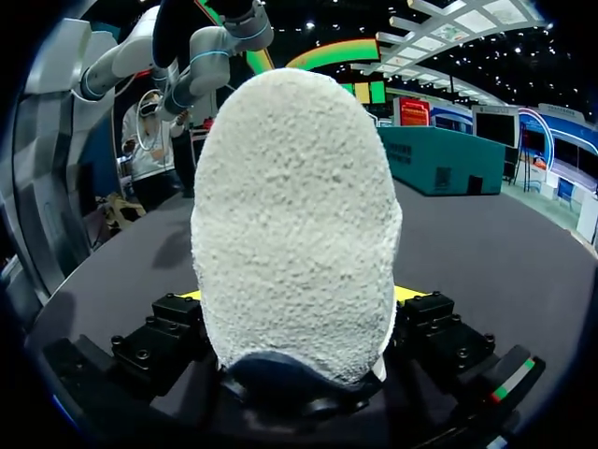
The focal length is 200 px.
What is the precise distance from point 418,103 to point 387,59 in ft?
6.819

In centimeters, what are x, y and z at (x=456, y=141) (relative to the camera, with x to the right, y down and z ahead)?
(31.6, -15.1, 29.0)

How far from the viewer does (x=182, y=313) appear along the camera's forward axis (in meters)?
0.063

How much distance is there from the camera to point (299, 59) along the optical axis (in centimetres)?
548.3

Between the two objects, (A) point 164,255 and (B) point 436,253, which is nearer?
(B) point 436,253

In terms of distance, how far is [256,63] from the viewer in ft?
18.308

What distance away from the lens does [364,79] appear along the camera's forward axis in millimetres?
5788

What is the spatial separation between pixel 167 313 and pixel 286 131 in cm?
8.3

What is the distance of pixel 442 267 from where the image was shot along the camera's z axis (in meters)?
0.150

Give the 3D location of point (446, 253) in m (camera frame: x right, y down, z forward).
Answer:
(0.155, 0.040, 0.167)

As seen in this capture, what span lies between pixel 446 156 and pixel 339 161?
39.4cm

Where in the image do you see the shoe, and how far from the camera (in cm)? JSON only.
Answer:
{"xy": [294, 214], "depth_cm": 4.9}

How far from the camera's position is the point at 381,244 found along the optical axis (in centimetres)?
5.1

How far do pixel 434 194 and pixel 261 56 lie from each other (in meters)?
7.934

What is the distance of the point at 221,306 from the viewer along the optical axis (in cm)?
5.0

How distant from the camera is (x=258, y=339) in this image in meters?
0.046

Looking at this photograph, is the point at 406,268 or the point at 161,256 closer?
the point at 406,268
